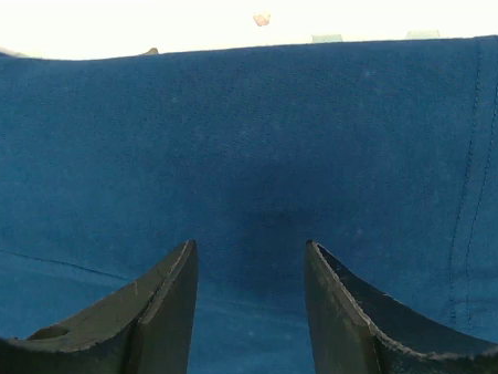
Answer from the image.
**Along the approach direction, how far is the navy cloth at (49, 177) past the fingertips?**
3.8 cm.

**The navy cloth, left of the hand or right of it?**
Left.

